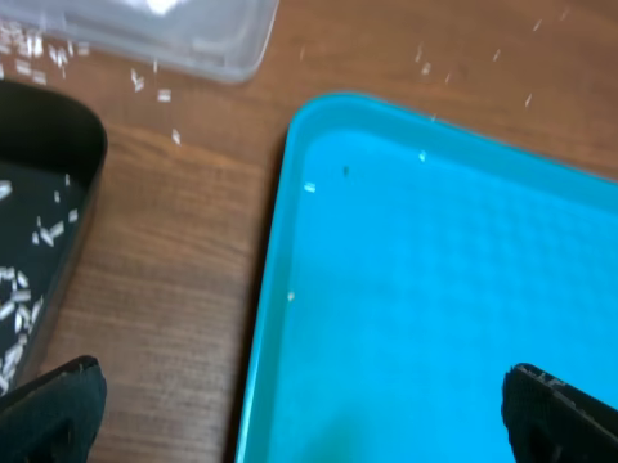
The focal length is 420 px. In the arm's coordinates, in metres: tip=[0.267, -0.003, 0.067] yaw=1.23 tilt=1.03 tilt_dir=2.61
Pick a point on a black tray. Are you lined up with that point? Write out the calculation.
Black tray: pixel (23, 136)
Where the gripper would land if lowered straight down: (250, 415)
Error right in the image ≈ -0.101 m
Error up in the image ≈ 0.096 m
Image right, in the arm's axes = (cos(yaw), sin(yaw)) = (cos(1.23), sin(1.23)) = (0.334, 0.942)
Image up, in the arm's axes = (-sin(yaw), cos(yaw)) = (-0.942, 0.334)
Move = error right × image right + error up × image up = -0.101 × (0.334, 0.942) + 0.096 × (-0.942, 0.334) = (-0.124, -0.063) m
Goal = tip + move = (0.267, -0.003) + (-0.124, -0.063) = (0.143, -0.066) m
Distance to move = √((-0.124)² + (-0.063)²) = 0.139 m
Lined up (within 0.02 m)? 0.139 ≥ 0.02, so no
